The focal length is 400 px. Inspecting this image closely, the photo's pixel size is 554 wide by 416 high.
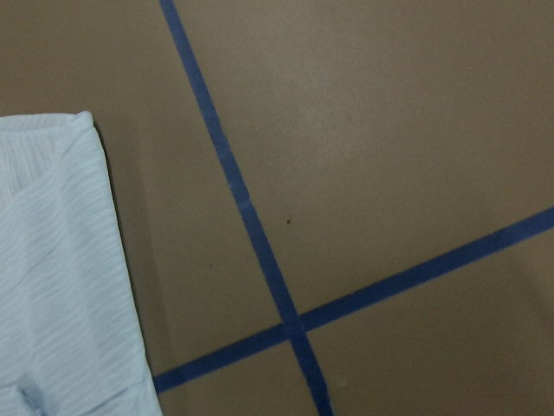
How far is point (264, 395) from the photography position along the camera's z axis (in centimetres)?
21.9

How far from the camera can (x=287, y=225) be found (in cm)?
23.8

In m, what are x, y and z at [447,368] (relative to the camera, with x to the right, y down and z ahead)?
(0.087, 0.083, 0.205)

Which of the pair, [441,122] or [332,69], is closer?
[441,122]

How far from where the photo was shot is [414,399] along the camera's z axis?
0.204 meters

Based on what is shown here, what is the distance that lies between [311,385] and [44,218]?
203 mm

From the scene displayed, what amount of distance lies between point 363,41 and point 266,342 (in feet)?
0.641

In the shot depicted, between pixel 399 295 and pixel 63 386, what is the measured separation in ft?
0.666

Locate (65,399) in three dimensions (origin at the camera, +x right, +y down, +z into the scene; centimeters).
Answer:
(-12.5, 11.3, 23.4)

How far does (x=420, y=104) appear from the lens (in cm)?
24.0

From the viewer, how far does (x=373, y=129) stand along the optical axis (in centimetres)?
24.2

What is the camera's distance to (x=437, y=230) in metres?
0.221

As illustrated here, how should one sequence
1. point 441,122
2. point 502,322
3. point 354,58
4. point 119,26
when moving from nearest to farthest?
point 502,322 → point 441,122 → point 354,58 → point 119,26

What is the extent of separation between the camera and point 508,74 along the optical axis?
0.234 metres

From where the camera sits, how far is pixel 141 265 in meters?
0.250

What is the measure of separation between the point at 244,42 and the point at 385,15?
9.4 cm

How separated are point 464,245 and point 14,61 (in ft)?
1.146

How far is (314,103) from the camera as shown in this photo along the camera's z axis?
25.4 cm

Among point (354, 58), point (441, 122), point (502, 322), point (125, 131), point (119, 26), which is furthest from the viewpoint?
point (119, 26)

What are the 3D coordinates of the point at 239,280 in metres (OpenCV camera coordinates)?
(-0.023, 0.043, 0.236)

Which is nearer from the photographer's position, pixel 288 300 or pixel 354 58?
pixel 288 300

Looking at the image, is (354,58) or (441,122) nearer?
(441,122)
